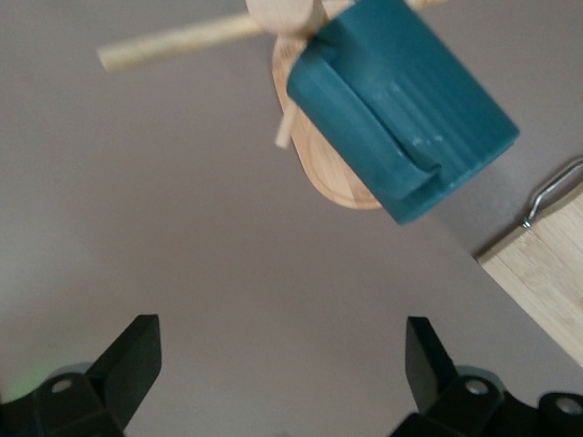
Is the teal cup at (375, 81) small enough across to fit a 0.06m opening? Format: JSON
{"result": false}
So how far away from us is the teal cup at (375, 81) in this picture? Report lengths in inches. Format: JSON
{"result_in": 7.1}
